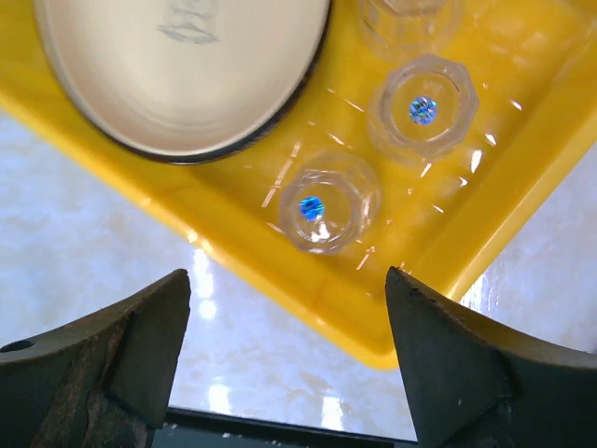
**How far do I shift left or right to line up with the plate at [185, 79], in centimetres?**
Roughly 7.5 centimetres to the left for the plate at [185, 79].

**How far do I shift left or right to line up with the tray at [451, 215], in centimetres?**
Roughly 10.5 centimetres to the right for the tray at [451, 215].

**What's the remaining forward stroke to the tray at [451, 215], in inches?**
3.2 inches ahead.

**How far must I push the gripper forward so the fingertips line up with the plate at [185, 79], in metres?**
Close to 0.163 metres.

